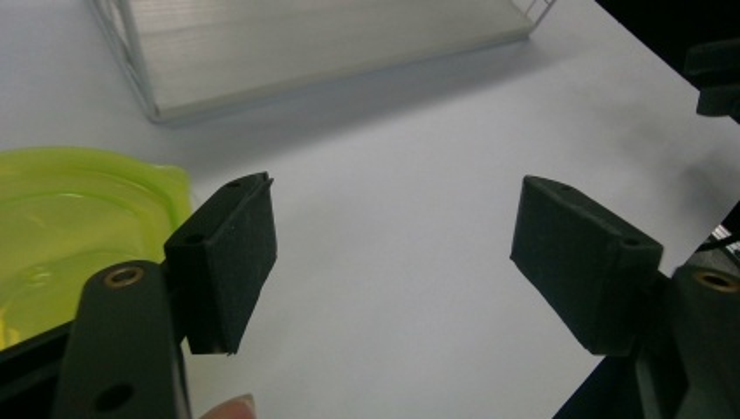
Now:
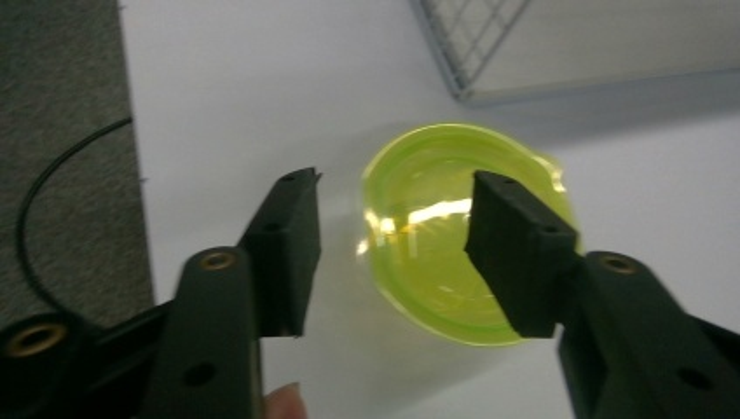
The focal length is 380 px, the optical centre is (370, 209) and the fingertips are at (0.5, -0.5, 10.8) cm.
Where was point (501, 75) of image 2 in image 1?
[192, 87]
